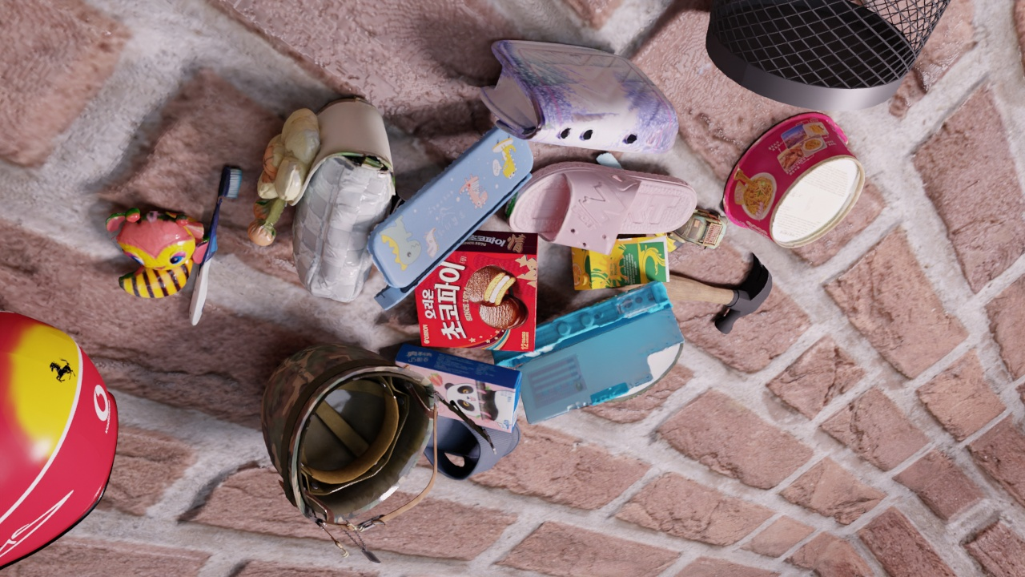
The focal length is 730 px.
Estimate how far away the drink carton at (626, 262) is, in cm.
90.8
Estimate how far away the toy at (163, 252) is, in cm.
66.3
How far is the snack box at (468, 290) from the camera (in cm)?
82.6
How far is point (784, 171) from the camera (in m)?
0.907
